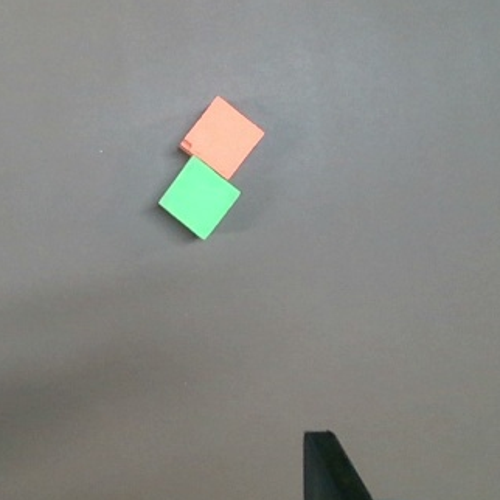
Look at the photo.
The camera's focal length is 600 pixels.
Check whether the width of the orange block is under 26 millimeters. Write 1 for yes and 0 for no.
0

